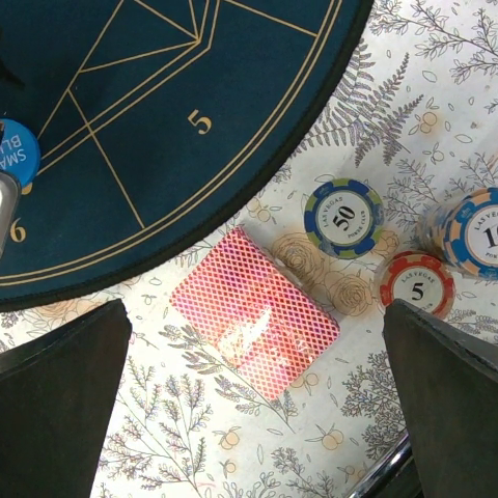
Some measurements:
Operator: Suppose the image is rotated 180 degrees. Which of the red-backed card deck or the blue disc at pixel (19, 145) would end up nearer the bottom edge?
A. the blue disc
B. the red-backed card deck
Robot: A. the blue disc
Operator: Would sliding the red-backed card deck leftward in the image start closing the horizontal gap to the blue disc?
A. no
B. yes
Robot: B. yes
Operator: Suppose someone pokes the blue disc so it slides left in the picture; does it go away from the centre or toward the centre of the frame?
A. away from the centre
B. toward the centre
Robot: A. away from the centre
